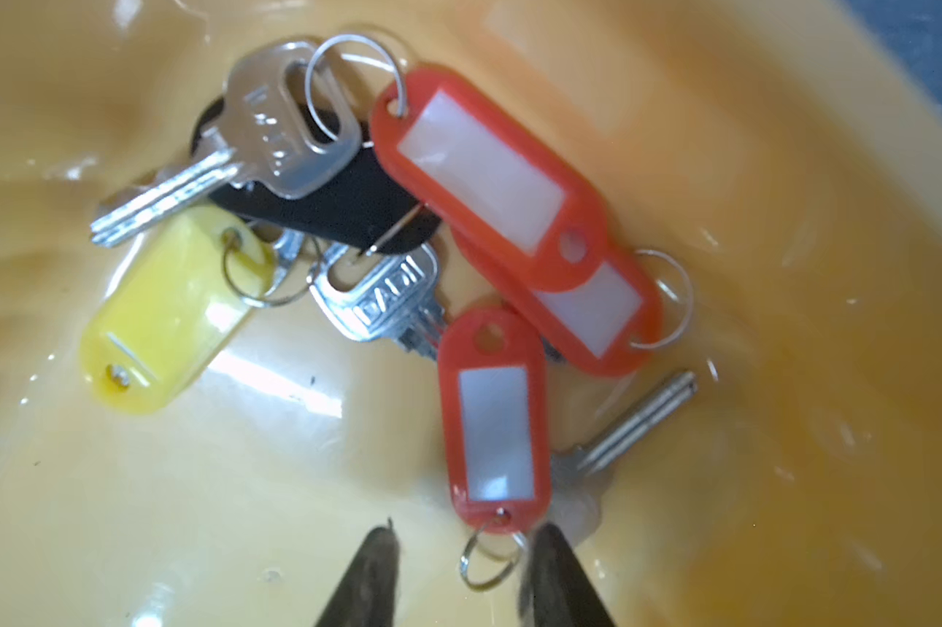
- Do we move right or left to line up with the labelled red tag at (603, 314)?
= right
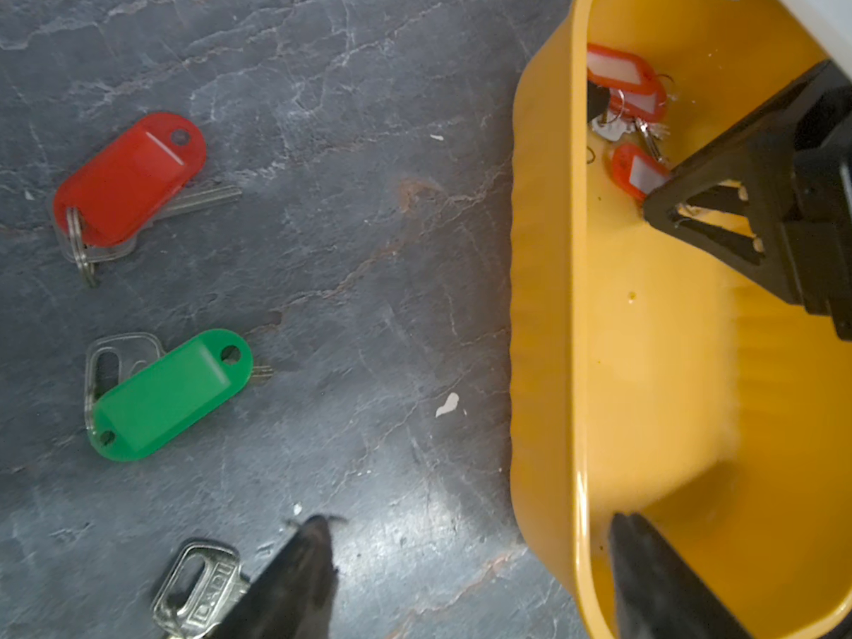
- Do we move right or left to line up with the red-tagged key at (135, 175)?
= left
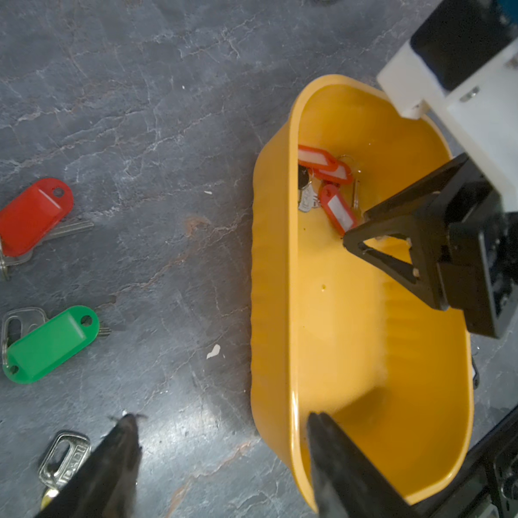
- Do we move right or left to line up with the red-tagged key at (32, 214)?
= left
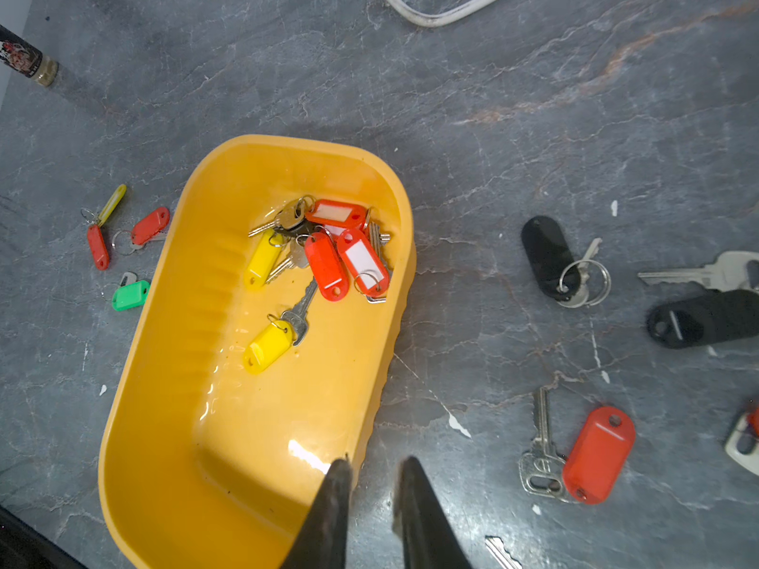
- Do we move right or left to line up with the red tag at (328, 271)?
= left
